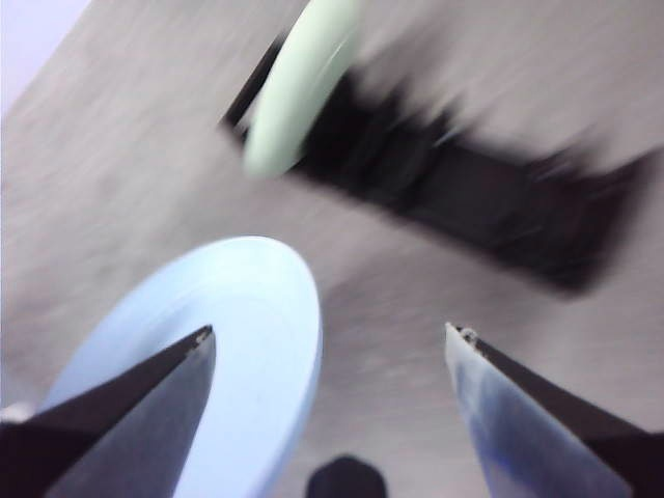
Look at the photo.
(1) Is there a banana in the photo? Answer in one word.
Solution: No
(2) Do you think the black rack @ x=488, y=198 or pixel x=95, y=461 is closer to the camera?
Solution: Pixel x=95, y=461
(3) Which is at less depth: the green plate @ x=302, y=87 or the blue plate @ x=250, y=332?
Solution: The blue plate
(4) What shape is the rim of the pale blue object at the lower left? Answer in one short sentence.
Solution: Its rim is curved and rounded.
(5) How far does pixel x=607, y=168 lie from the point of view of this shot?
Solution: 46.2 cm
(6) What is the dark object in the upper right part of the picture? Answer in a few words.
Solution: A black rack
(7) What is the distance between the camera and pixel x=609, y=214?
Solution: 38.4 cm
